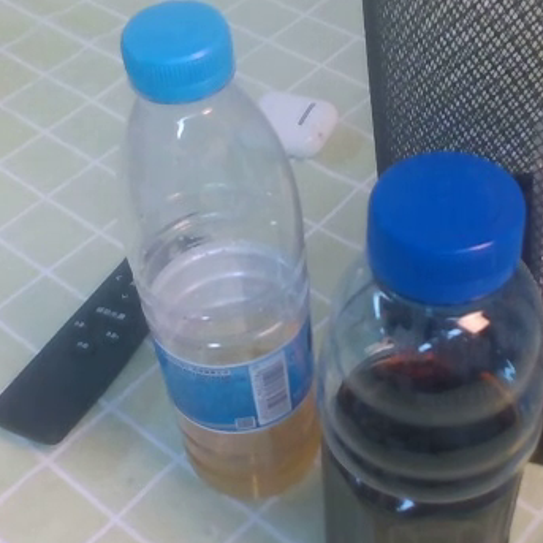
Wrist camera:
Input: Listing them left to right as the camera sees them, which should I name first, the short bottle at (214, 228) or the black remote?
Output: the black remote
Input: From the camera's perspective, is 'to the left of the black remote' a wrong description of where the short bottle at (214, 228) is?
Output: yes
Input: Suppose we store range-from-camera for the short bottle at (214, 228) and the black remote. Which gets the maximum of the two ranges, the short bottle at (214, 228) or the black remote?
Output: the black remote
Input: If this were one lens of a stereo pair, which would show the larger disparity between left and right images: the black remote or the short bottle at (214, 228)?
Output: the short bottle
